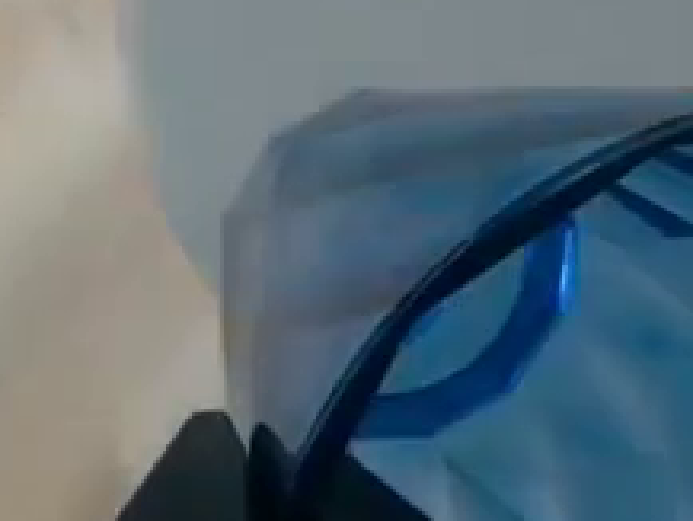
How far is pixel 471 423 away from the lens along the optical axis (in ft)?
0.497

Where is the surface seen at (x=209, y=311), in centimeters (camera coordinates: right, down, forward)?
(-4.1, 1.5, 30.2)

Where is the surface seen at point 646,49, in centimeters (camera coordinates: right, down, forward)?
(8.8, -6.3, 33.3)

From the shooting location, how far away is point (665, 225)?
0.147 metres

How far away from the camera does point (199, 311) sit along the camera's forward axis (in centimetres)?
30.2

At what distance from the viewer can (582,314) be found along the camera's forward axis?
151 mm

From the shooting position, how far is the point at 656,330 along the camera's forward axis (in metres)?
0.149

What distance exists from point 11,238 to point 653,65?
0.658 ft

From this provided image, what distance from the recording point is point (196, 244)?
306 millimetres

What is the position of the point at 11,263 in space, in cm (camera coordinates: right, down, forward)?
(-10.1, 0.1, 29.9)

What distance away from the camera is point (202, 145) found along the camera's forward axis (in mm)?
312

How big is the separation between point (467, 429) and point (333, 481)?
65mm

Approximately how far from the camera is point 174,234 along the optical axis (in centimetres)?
30.6

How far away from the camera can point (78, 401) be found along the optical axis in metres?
0.292
